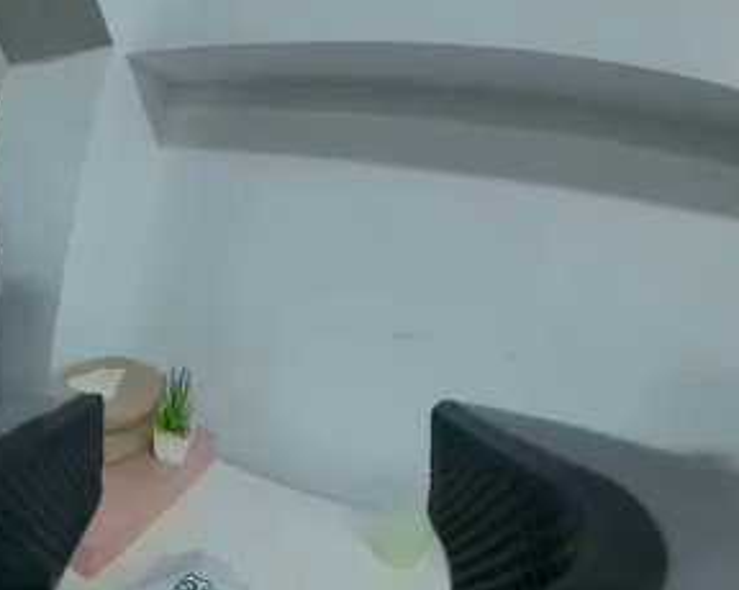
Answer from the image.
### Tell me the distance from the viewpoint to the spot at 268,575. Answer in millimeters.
433

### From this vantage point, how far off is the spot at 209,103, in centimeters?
67.5

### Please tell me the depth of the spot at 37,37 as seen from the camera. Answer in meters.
0.490

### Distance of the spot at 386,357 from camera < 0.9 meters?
yes

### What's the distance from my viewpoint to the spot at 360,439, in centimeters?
69.1

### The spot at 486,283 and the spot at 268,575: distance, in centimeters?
51.6

